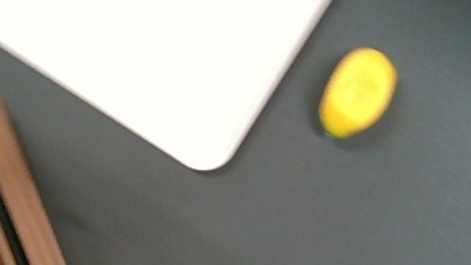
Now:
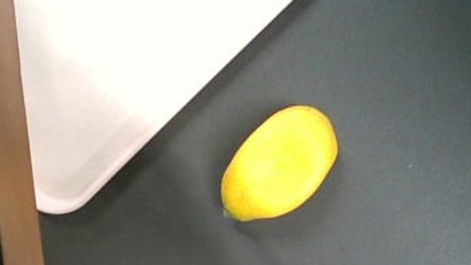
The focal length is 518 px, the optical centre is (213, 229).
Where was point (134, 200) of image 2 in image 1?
[261, 145]
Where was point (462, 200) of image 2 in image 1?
out of view
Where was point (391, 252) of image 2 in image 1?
[448, 133]
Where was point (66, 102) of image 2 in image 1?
[200, 92]
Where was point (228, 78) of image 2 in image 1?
[307, 45]
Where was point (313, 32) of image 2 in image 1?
out of view
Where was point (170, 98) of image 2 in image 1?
[270, 70]
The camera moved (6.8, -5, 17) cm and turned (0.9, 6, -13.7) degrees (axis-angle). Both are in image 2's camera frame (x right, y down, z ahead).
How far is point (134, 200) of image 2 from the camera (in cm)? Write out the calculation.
Same point in image 1: (261, 145)
Lens distortion: small
With the camera's turn undone = (261, 145) rotated by (-0.9, -6, 13.7) degrees = (224, 161)
Shift in x = 224 − 134 = 90 px
Pixels from centre = 224 − 213 = 11 px
Depth = (focal length × move right − pixels from centre × move ahead) ÷ shift = (518 × 6.8 − 11 × 17) ÷ 90 = (3522.4 − 187) ÷ 90 = 3335.4 ÷ 90 = 37.1 cm
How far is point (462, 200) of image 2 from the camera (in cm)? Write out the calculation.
Same point in image 1: out of view, so can't triangulate
Estimated depth ≈ 34.1 cm
